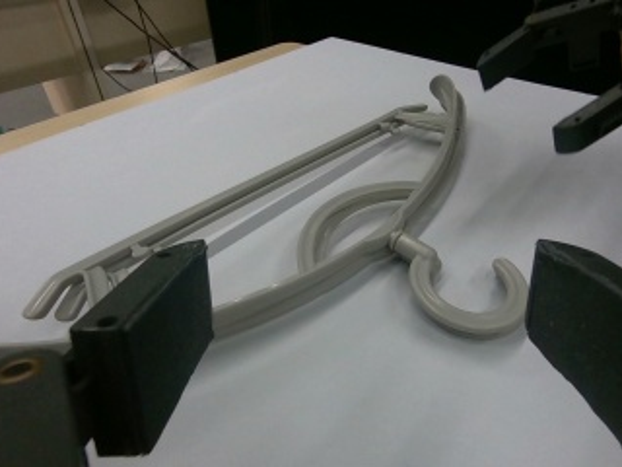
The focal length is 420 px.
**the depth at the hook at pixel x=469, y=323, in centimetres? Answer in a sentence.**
The depth is 22.1 centimeters.

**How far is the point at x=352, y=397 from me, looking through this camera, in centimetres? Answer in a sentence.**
Its depth is about 20.0 centimeters.

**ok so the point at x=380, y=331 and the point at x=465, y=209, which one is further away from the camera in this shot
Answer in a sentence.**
The point at x=465, y=209 is farther.

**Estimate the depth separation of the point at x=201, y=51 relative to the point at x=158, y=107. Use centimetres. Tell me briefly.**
136.2 centimeters.

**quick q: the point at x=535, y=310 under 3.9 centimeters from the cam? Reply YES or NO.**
NO

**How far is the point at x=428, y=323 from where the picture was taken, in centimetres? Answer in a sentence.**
Its depth is about 23.1 centimeters.

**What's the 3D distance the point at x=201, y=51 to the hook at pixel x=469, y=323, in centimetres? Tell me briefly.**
Straight line: 188.4 centimeters.

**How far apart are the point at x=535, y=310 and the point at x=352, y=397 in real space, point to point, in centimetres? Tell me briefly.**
Around 12.5 centimeters.

